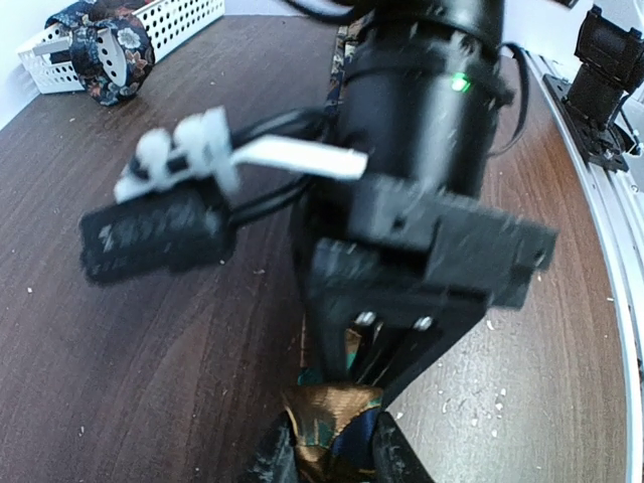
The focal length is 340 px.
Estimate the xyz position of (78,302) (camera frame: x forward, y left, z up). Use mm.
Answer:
(174, 161, -32)

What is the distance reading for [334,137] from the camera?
113 mm

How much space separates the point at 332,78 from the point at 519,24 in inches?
15.76

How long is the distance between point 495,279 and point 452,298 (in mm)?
18

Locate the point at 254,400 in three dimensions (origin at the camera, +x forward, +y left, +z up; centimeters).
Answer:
(15.3, 3.8, -7.3)

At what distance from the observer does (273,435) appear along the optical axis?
76mm

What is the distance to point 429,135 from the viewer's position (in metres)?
0.092

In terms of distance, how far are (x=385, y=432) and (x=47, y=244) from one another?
0.869 ft

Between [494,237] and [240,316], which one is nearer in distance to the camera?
[494,237]

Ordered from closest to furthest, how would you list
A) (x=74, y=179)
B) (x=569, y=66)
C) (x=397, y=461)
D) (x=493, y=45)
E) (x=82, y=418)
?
1. (x=397, y=461)
2. (x=493, y=45)
3. (x=82, y=418)
4. (x=74, y=179)
5. (x=569, y=66)

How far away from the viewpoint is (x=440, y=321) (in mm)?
106

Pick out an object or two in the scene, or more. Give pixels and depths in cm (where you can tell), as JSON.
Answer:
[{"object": "hump", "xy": [324, 421], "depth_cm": 8.7}, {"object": "dark blue coiled tie", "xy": [113, 45]}]

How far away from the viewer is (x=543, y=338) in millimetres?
174

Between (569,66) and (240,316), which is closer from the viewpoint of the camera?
(240,316)

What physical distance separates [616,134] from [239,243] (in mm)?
452

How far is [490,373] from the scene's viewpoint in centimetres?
16.3

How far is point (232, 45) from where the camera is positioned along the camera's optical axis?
379 mm

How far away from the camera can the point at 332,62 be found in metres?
0.350
